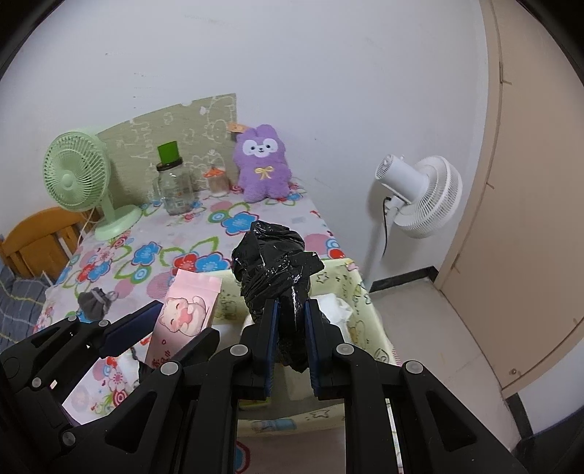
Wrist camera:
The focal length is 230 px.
Operator: Which is closer to the camera if you compare the yellow fabric basket near (360, 292) and the crumpled black plastic bag near (276, 263)?
Robot: the crumpled black plastic bag
Operator: depth of the surface at (417, 373)
Robot: 60 millimetres
Operator: Estimate the camera's range to the surface at (455, 185).
Robot: 490 millimetres
Operator: How do the surface at (230, 132) and the surface at (372, 158) compare, which is closer to the camera?
Robot: the surface at (230, 132)
